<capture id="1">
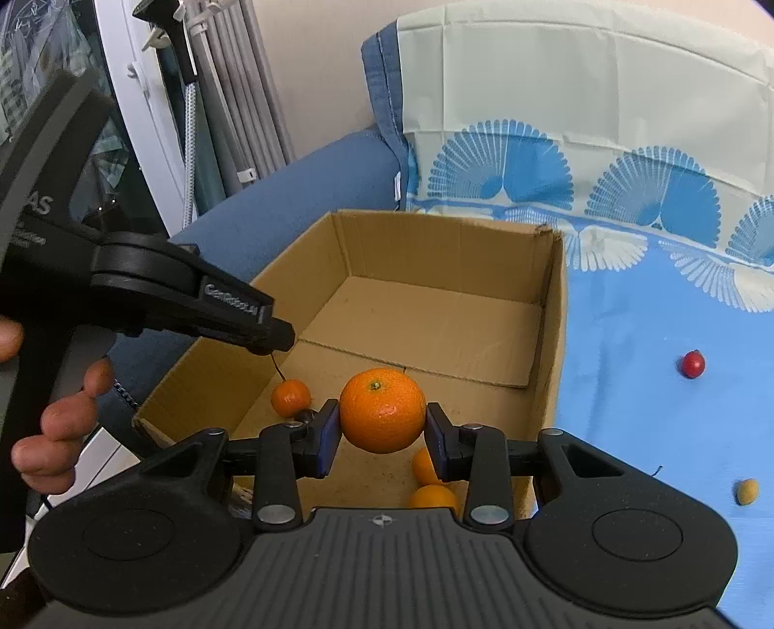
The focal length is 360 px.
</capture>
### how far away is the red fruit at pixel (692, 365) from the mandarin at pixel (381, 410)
About 38.8 centimeters.

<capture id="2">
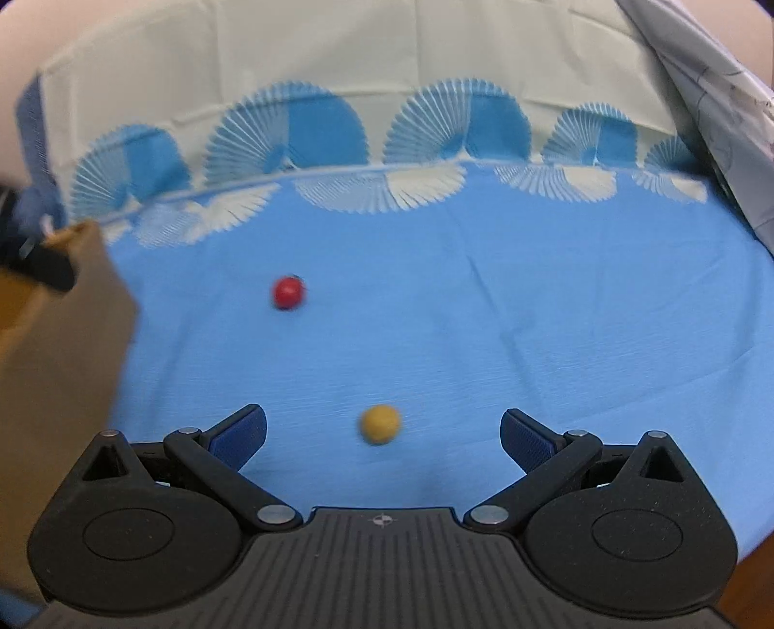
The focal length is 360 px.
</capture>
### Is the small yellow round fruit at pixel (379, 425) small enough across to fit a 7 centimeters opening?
Yes.

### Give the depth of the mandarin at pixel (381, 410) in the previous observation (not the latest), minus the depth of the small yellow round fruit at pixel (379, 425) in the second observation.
-10.5 centimeters.

